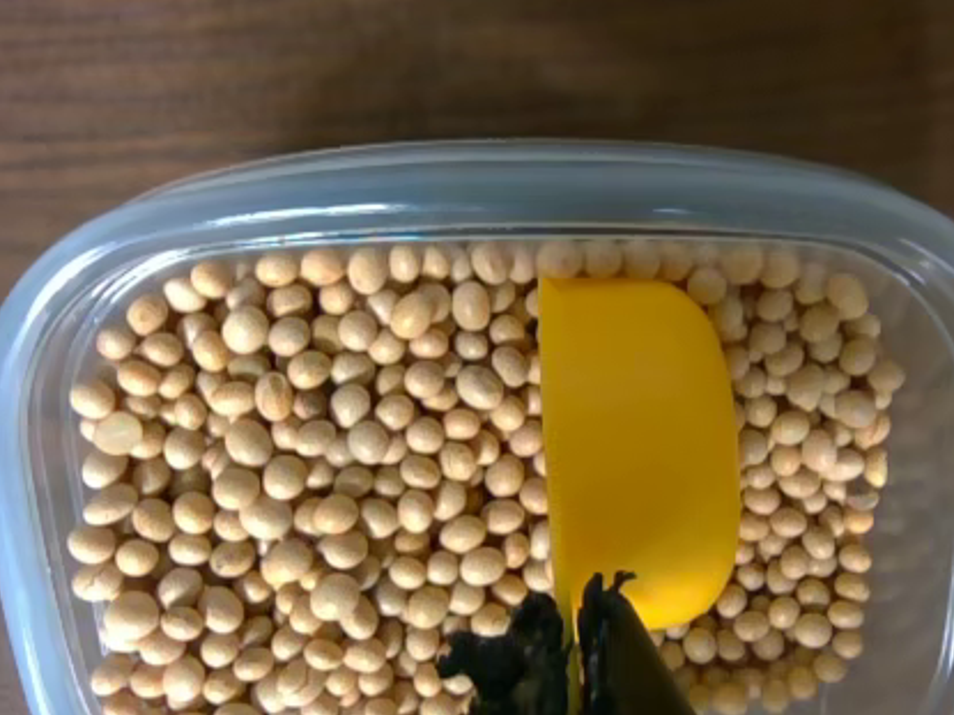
L/R offset to the yellow scoop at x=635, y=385 from the tips?
Answer: 1.2 cm to the right, approximately.
How far in front of the end effector tip, along its axis, is the yellow scoop?
Answer: That'd be 2.9 cm.
Need the vertical delta between the gripper's pointing axis and the yellow scoop in end-effector coordinates.
Answer: 2.6 cm up relative to the gripper axis.
